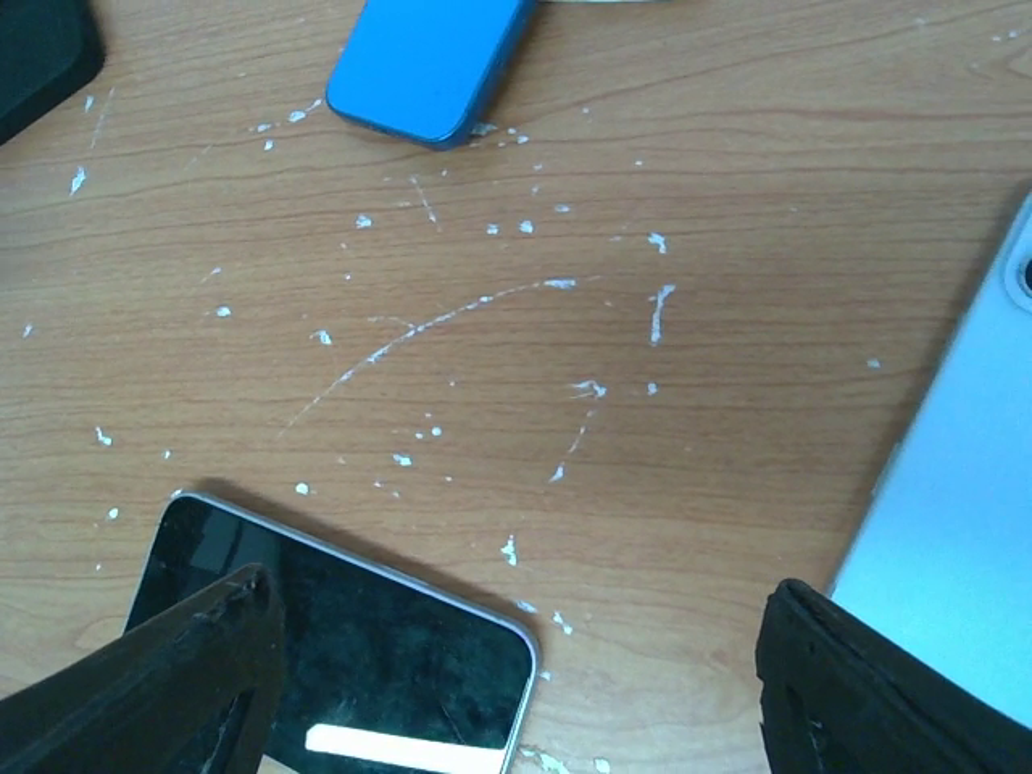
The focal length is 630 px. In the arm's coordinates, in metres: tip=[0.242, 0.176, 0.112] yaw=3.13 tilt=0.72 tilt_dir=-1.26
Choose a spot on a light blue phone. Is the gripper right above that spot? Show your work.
Light blue phone: at (937, 568)
Where the gripper would land: (616, 551)
Offset right in the picture ≈ 0.086 m
Offset up in the picture ≈ -0.003 m
Picture right, in the arm's axes = (cos(yaw), sin(yaw)) = (cos(3.13), sin(3.13)) = (-1.000, 0.012)
Picture up, in the arm's axes = (-sin(yaw), cos(yaw)) = (-0.012, -1.000)
Move = offset right × picture right + offset up × picture up = 0.086 × (-1.000, 0.012) + (-0.003) × (-0.012, -1.000) = (-0.086, 0.004) m
Target = tip + move = (0.242, 0.176) + (-0.086, 0.004) = (0.156, 0.180) m
Distance to move = √((-0.086)² + 0.004²) = 0.086 m
Lined up (within 0.02 m)? 0.086 ≥ 0.02, so no
